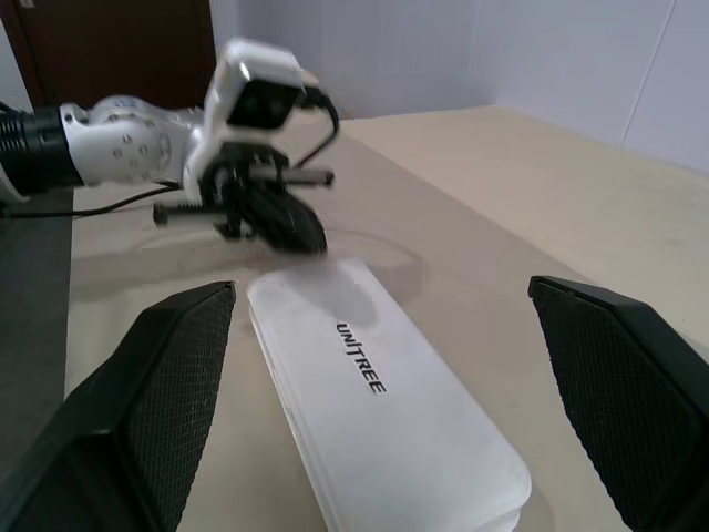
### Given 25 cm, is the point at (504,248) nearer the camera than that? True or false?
false

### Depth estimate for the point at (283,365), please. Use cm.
around 25.2 cm

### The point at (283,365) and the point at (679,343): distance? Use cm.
around 21.0 cm

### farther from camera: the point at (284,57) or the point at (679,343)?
the point at (284,57)

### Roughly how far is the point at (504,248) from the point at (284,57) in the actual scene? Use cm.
around 27.5 cm

